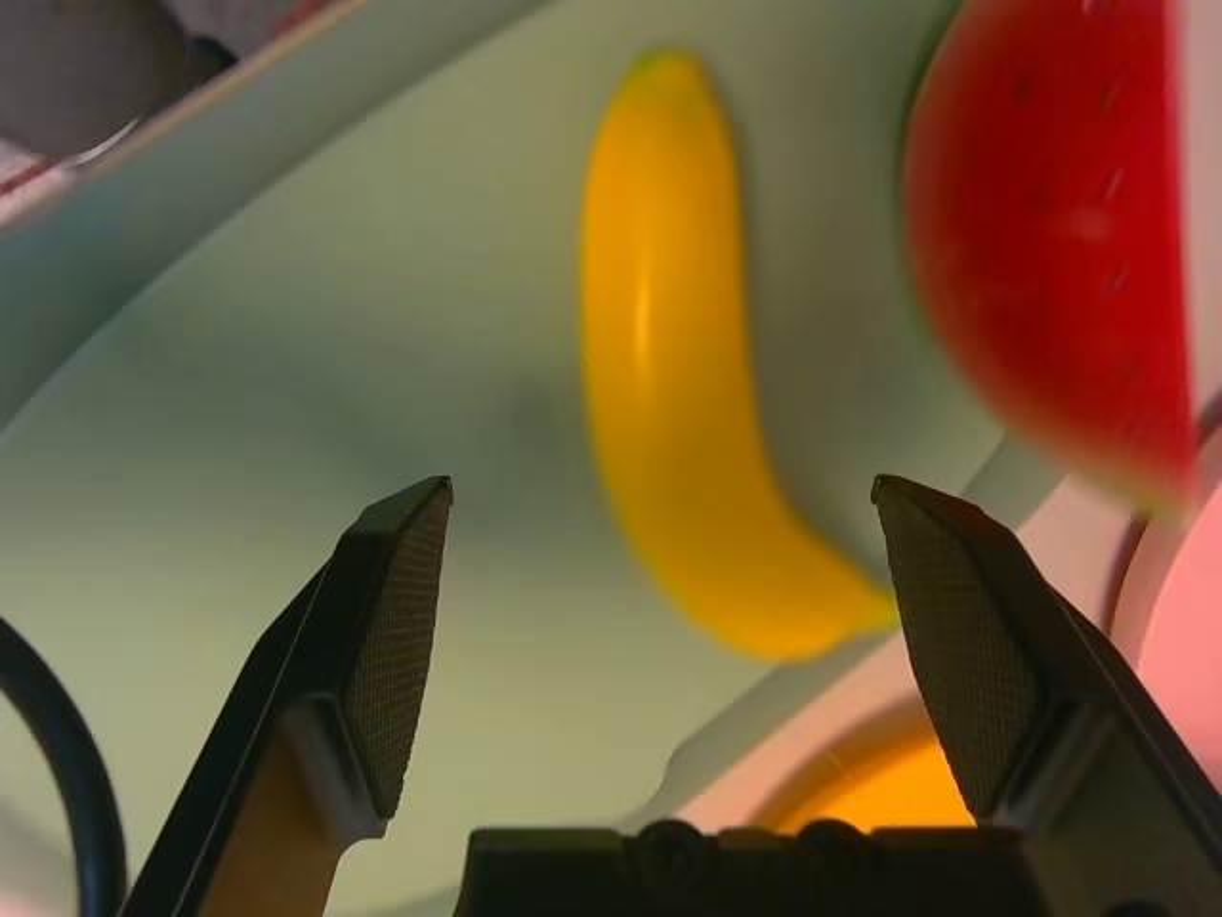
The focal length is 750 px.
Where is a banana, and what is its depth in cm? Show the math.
Location: (707, 516)
Endpoints: (603, 121), (789, 659)
Span in the image = √((789 - 603)² + (659 - 121)²) = 569 px
Real span ≈ 14.5 cm
Distance from the camera = focal length × real span / span in the image = 750 × 14.5 / 569 = 19.1 cm
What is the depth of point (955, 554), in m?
0.10
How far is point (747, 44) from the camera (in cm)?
17.0
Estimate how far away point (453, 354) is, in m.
0.17
